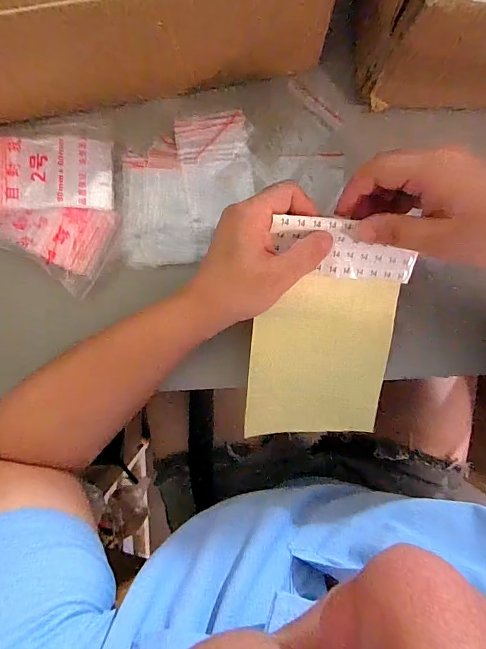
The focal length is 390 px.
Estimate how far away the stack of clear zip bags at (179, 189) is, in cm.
34.7
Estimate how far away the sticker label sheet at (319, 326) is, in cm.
32.4
